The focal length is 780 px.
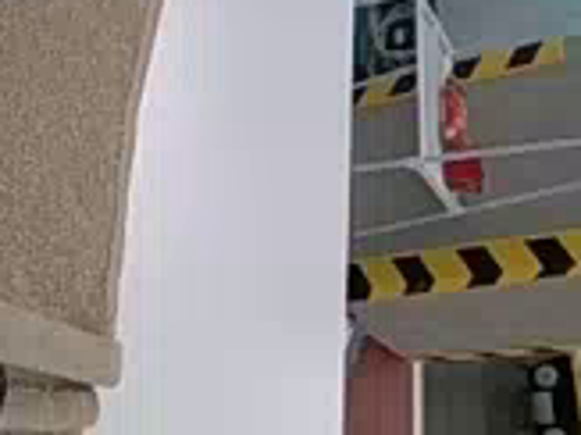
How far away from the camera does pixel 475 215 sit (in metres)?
2.104

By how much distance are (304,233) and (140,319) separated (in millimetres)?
156

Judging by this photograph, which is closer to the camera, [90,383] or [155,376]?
[90,383]

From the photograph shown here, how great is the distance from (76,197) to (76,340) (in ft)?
0.158

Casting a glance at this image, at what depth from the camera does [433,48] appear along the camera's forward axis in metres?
2.108

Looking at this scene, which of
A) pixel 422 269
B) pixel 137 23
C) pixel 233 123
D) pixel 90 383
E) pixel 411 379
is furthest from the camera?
pixel 411 379

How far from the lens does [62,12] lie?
0.264 metres

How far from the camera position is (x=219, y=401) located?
1.131ft

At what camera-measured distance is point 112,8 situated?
0.944 ft

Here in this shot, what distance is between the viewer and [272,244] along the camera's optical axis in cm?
41.0

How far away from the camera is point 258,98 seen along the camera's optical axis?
16.61 inches

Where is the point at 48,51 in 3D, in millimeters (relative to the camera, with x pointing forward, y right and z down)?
(256, -81, -55)

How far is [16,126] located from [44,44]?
33mm

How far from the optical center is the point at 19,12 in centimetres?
24.8

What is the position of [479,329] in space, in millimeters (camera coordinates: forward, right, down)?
(2481, 603, 356)

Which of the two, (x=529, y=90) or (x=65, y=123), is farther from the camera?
(x=529, y=90)

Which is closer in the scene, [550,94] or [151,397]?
[151,397]

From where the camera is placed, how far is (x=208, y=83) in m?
0.381

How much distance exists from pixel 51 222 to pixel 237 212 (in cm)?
14.3

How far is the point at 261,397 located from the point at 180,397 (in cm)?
6.5

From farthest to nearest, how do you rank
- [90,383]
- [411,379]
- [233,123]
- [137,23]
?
[411,379], [233,123], [137,23], [90,383]

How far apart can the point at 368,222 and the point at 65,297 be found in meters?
2.011

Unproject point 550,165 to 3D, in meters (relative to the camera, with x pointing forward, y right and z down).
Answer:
(2.087, 0.708, -0.142)
